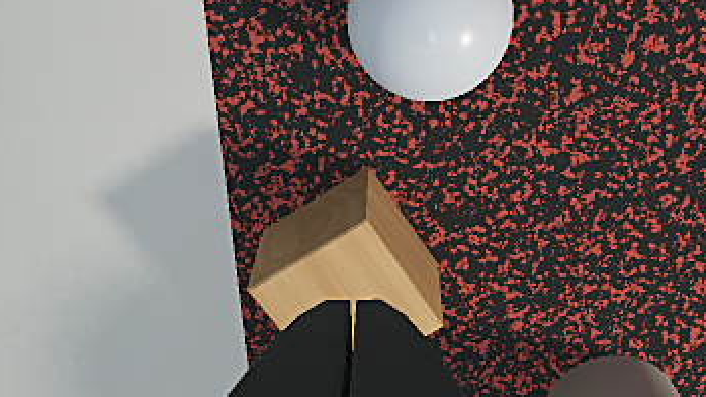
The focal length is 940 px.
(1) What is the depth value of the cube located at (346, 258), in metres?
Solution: about 0.255 metres
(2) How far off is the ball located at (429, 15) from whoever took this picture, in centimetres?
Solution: about 22.6 centimetres
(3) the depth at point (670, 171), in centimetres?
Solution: about 28.4 centimetres
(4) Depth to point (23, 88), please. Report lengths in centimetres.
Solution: about 28.2 centimetres
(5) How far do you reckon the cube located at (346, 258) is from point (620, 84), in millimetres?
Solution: about 95 millimetres
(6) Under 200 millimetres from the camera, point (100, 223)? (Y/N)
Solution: N
